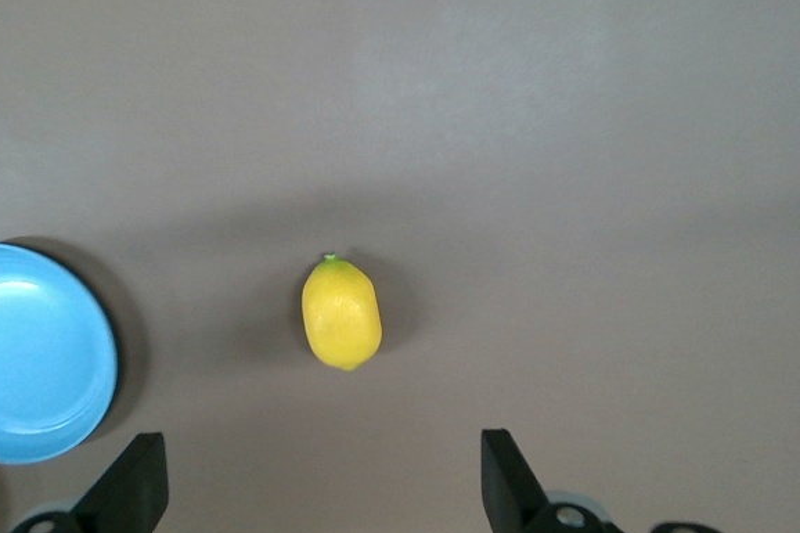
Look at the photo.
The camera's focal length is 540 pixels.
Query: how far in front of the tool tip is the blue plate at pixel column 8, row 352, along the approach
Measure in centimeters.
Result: Roughly 29.8 cm
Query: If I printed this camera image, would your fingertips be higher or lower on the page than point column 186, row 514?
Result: Higher
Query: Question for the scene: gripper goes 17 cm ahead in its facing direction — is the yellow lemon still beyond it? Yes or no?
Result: Yes
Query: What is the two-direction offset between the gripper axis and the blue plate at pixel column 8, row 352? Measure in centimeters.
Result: Left: 29.4 cm; down: 7.1 cm
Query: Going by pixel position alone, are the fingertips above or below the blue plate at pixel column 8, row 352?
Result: Below
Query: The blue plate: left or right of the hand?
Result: Left
